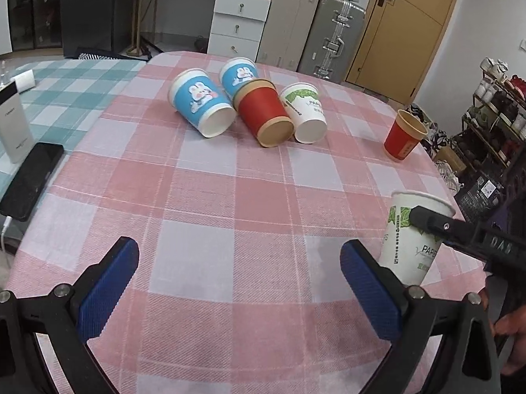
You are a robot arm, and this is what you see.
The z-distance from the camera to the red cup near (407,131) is 36.4 centimeters.
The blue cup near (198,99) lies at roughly 31.3 centimeters from the camera.
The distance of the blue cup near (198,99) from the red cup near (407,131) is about 37.1 centimeters.
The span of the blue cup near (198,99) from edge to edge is 6.3 centimeters.
